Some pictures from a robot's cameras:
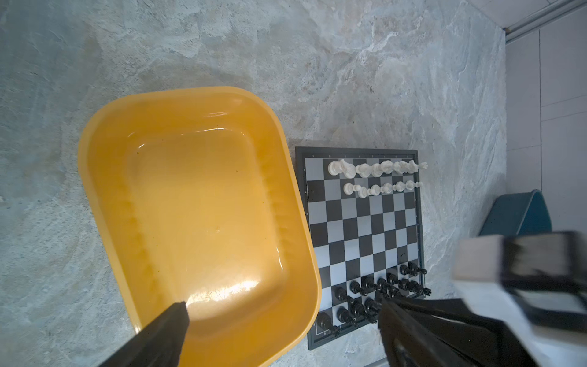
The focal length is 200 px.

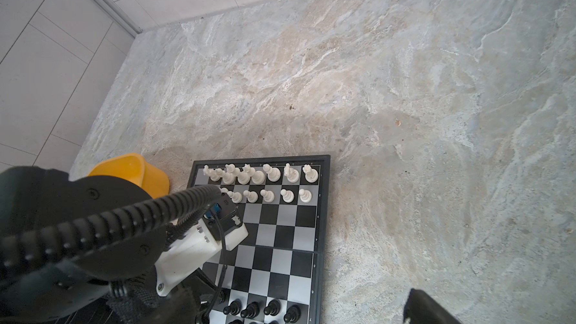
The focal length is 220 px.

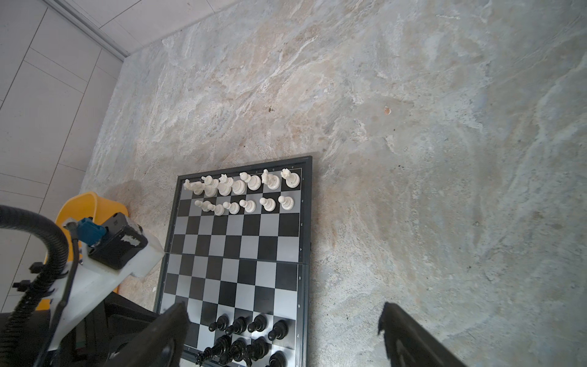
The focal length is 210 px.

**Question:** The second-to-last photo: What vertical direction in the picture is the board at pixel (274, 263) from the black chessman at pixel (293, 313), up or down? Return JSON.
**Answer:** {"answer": "up"}

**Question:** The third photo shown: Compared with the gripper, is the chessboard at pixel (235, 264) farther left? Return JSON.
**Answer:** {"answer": true}

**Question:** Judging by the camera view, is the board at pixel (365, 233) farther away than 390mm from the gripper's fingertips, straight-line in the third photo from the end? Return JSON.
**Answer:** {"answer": false}

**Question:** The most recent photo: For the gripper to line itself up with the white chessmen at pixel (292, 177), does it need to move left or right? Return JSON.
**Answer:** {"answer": "right"}

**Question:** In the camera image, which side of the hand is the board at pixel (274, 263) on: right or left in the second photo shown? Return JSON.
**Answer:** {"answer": "left"}

